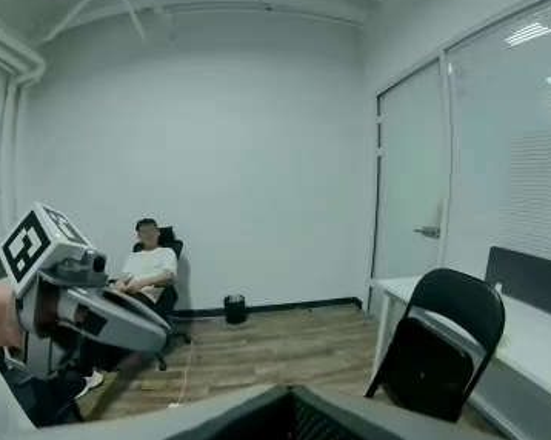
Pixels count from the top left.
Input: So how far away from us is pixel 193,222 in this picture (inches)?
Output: About 89.6 inches.
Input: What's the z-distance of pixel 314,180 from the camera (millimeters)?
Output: It's 2416 millimeters away.
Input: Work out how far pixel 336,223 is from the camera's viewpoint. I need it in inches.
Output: Its depth is about 96.7 inches.
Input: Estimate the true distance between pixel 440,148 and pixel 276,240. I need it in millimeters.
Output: roughly 1666 millimeters
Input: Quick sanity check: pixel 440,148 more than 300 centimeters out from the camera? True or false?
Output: False.
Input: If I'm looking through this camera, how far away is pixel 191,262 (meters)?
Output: 2.284 meters or so.
